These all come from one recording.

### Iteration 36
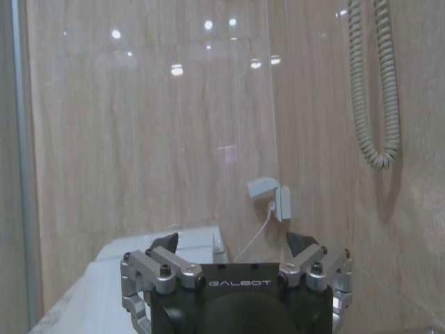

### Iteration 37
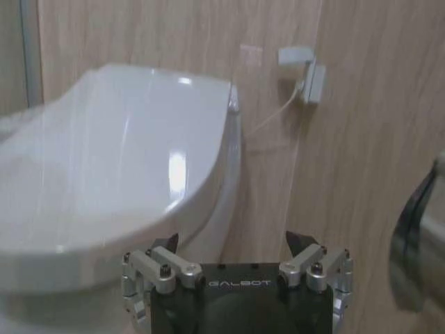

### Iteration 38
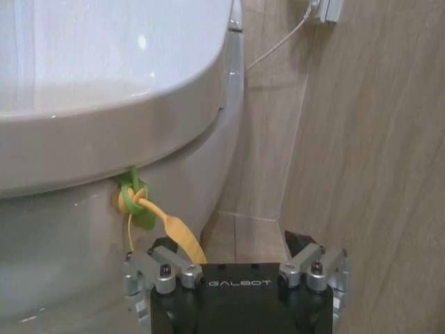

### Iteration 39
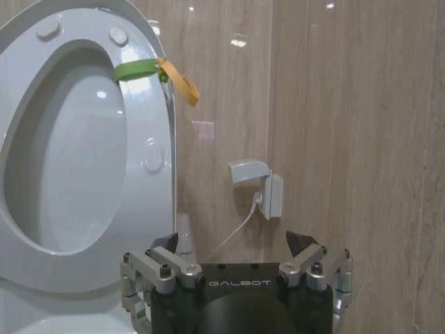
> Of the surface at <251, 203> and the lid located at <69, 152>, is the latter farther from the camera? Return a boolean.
False
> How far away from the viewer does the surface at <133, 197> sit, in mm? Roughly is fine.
373 mm.
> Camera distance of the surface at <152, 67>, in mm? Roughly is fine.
438 mm.
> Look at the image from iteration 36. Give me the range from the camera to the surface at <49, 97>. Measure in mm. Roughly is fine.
857 mm.
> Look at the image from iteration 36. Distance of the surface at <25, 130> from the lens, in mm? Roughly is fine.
838 mm.
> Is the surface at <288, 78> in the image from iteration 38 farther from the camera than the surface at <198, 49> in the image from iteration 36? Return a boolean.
False
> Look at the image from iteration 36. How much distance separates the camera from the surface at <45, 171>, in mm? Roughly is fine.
851 mm.
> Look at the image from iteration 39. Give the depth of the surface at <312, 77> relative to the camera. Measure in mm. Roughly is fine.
582 mm.
